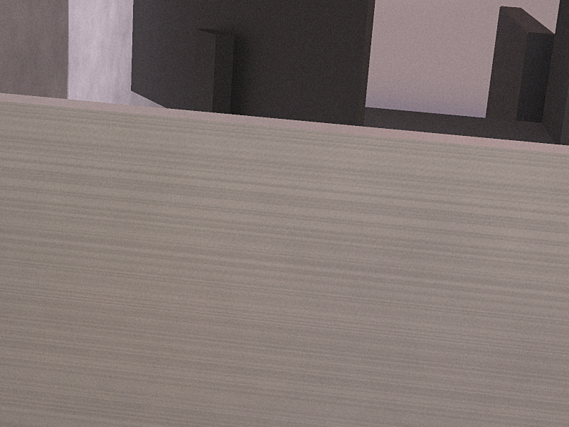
**Question:** Check: point x=302, y=36 nearer than 500mm to camera? Answer yes or no.
**Answer:** No.

**Question:** Distance of point x=525, y=129 from the lens in mm? Just the number.
**Answer:** 2243

**Question:** How far is point x=161, y=73 from me, looking through this camera in mm? Just the number.
**Answer:** 1425

**Question:** How far into the scene is point x=302, y=94, counting from the camera in mm? Just the number.
**Answer:** 1104

**Question:** Where along the depth axis is point x=294, y=42, counting from the camera in mm? Just the number.
**Answer:** 1109

**Question:** How much more remote from the camera is point x=22, y=77 than point x=289, y=82 in mm? Just the number.
**Answer:** 209

**Question:** Tell me the distance between point x=161, y=73 and point x=22, y=77. Answer in mm. Just the number.
**Answer:** 196

